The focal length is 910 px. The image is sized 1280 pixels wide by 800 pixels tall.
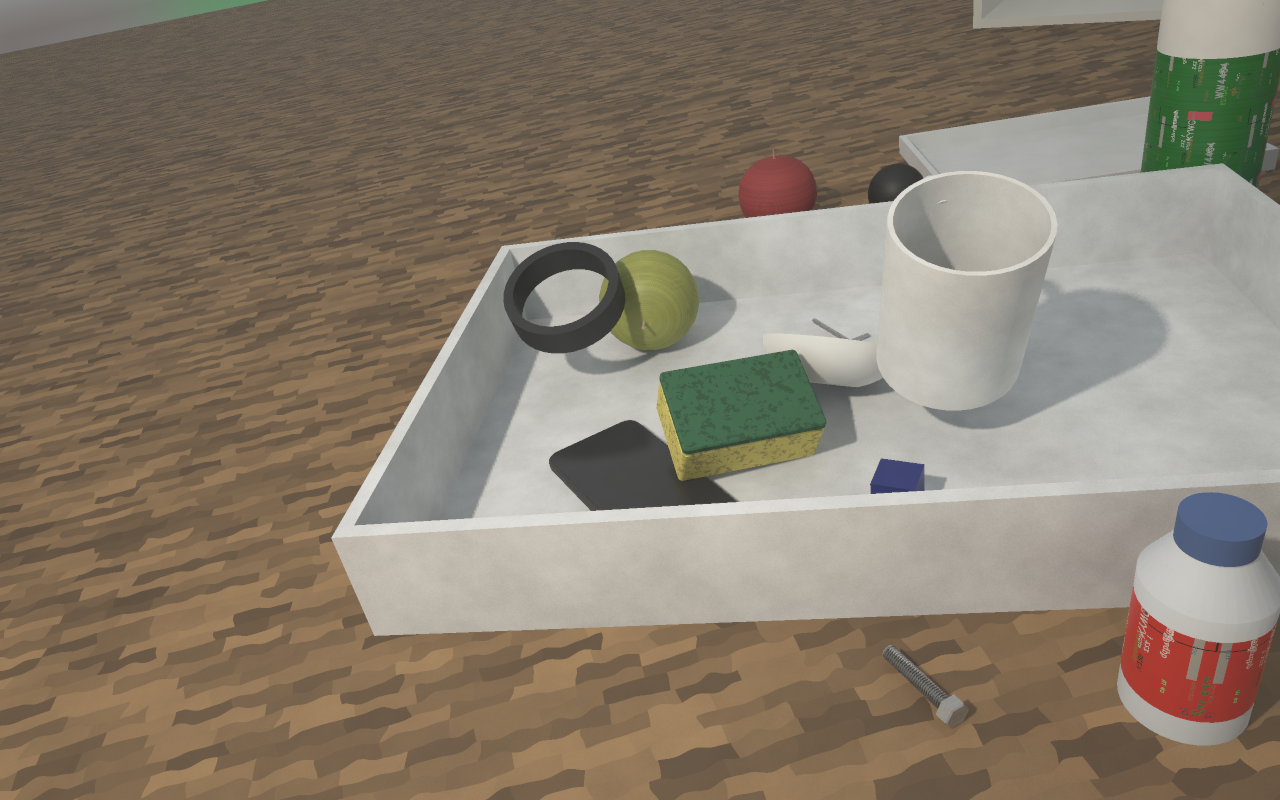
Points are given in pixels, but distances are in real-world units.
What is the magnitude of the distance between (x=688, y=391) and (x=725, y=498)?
7.2cm

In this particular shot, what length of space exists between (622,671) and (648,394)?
271 mm

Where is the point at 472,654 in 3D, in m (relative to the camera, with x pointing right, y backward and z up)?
(-0.093, -0.505, -0.141)

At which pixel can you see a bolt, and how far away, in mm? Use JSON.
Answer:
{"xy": [944, 703], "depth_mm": 414}

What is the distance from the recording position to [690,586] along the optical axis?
483 mm

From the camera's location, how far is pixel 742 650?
1.563 ft

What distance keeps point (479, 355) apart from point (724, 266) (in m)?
0.235

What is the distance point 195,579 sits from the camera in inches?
23.76

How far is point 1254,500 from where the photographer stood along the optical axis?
1.371ft

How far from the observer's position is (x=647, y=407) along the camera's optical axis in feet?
2.260

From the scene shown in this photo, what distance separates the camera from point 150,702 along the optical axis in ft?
1.686

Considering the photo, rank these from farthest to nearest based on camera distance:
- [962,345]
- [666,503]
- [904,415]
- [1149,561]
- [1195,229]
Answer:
[1195,229] → [904,415] → [666,503] → [962,345] → [1149,561]

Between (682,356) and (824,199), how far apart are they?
14.02 inches

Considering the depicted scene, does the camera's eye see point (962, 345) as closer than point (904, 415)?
Yes

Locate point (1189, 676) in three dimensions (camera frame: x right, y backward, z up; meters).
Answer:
(0.225, -0.373, -0.113)

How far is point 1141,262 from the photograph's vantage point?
75.6 centimetres

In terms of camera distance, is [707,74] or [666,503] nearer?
[666,503]

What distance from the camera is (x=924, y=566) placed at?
0.459 m
